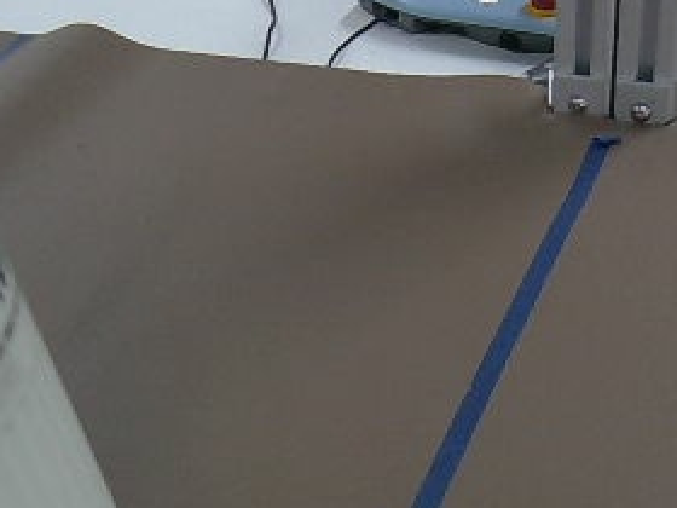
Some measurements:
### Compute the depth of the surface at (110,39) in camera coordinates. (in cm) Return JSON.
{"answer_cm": 74.0}

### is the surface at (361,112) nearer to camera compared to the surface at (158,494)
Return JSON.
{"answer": false}

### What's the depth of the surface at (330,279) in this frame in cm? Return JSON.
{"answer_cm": 51.5}

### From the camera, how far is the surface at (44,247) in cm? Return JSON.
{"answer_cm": 56.5}

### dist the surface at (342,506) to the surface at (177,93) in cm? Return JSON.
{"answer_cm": 34.9}

